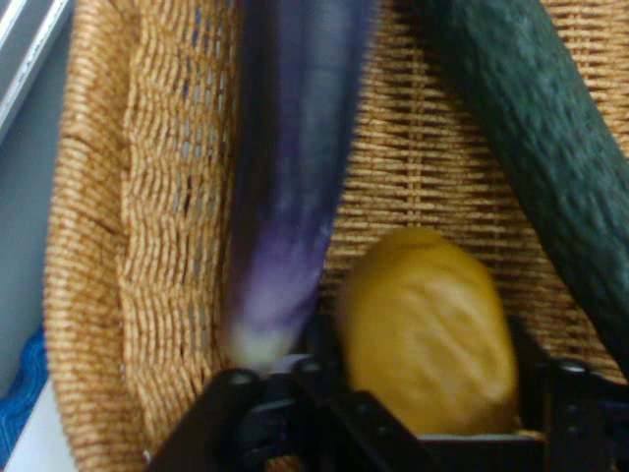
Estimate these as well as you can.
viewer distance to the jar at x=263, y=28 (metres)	No jar visible.
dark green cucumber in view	Yes.
